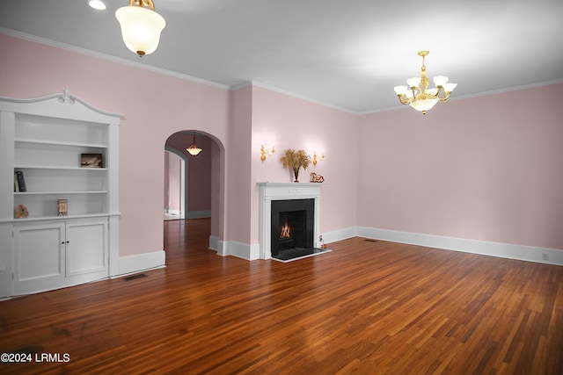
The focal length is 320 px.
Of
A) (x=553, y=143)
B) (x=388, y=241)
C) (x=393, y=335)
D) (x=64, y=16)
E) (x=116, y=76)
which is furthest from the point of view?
(x=388, y=241)

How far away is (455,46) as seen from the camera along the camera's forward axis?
4055 millimetres

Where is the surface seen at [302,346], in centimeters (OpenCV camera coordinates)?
(17, 130, 261)

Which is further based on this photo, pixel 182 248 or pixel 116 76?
pixel 182 248

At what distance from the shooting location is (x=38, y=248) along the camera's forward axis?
12.6 ft

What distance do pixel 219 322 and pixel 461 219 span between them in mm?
5357

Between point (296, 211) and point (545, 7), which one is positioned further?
point (296, 211)

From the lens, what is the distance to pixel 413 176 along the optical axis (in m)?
7.03

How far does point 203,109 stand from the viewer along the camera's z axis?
18.0 feet

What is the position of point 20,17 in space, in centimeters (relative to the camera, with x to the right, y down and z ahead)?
(-276, -180, 337)

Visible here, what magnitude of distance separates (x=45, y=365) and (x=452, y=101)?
727cm

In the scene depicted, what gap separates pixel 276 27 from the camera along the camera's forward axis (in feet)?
11.7

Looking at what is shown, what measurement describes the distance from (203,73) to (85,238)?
9.79 feet

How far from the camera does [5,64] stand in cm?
365

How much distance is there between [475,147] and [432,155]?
81 cm

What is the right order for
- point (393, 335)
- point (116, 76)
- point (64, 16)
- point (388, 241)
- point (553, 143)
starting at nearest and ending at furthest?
point (393, 335)
point (64, 16)
point (116, 76)
point (553, 143)
point (388, 241)

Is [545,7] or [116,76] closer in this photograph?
[545,7]

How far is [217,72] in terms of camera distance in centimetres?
508

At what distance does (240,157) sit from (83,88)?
8.31ft

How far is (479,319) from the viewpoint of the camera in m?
3.19

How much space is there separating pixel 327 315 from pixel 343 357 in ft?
2.56

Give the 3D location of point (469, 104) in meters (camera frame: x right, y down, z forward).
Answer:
(3.67, -1.63, 6.23)

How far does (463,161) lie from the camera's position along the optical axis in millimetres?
6320
